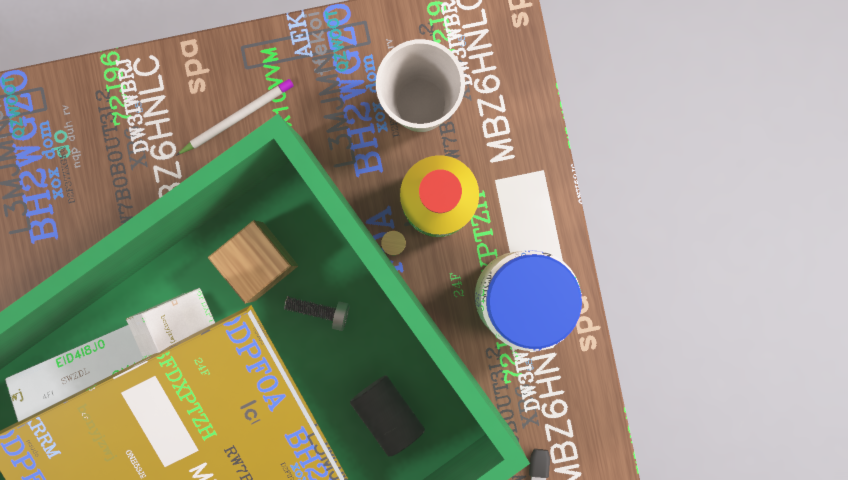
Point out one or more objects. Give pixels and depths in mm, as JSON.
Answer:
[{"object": "bolt", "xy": [320, 311], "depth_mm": 746}, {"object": "coin", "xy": [393, 243], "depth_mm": 765}]

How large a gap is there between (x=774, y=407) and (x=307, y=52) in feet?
3.876

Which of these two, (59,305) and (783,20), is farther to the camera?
(783,20)

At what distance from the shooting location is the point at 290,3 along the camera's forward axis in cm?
162.6

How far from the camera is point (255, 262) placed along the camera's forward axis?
718mm

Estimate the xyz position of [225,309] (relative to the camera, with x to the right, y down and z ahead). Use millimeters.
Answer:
(-163, 57, 763)

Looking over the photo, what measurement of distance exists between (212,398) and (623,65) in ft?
3.852

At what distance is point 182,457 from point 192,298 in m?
0.112

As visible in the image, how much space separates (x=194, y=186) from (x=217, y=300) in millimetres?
144

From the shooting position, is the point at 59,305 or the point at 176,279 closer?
the point at 59,305

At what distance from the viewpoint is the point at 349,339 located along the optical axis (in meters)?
0.762

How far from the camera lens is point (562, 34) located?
1.624 m

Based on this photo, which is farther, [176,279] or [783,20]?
[783,20]

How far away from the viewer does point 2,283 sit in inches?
30.17

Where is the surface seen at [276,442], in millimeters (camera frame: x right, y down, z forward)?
(-103, 141, 647)

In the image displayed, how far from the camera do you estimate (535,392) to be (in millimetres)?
764

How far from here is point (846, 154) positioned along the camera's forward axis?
161.9 centimetres

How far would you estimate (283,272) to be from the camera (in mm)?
721
